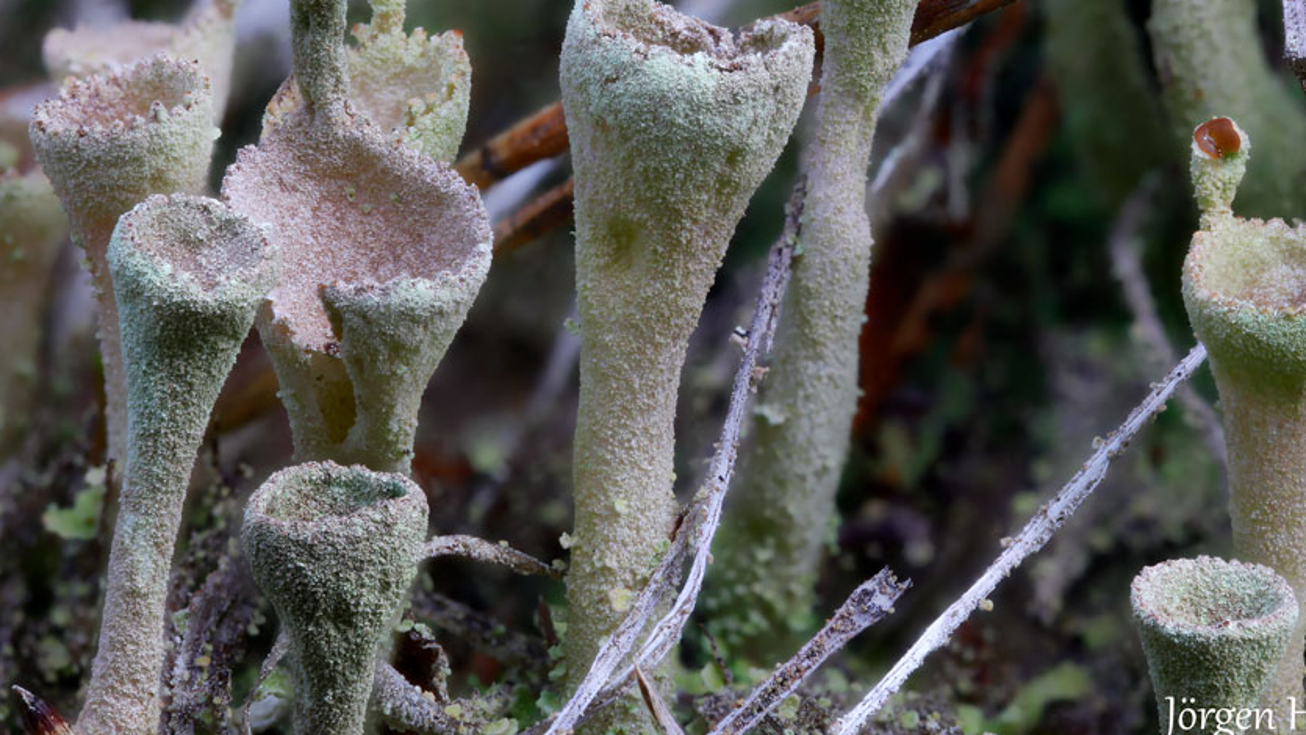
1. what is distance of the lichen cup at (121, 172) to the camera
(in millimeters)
Approximately 61 millimeters.
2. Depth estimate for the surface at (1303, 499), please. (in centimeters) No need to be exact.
Close to 6 centimeters.
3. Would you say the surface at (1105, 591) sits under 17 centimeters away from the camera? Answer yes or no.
Yes.
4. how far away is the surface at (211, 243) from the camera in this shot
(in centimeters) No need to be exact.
It's 6 centimeters away.
